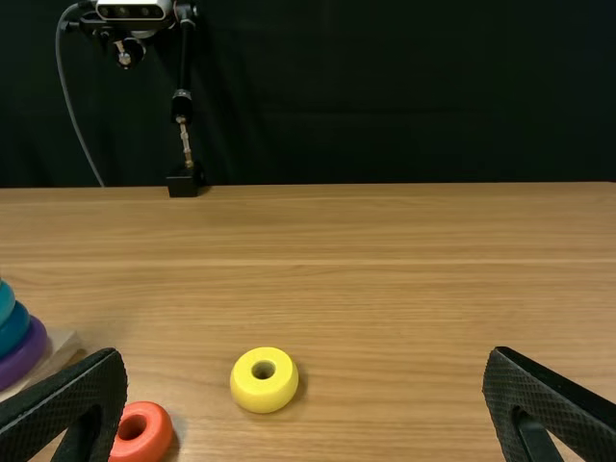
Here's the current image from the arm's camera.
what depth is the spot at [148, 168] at Roughly 75cm from the viewpoint.
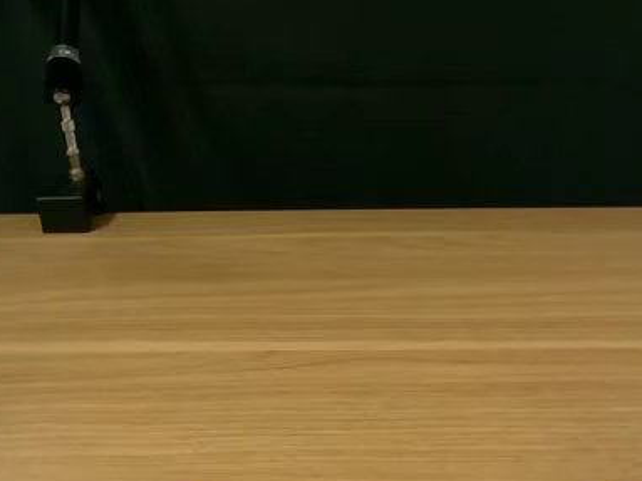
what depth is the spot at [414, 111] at Roughly 71cm from the viewpoint.
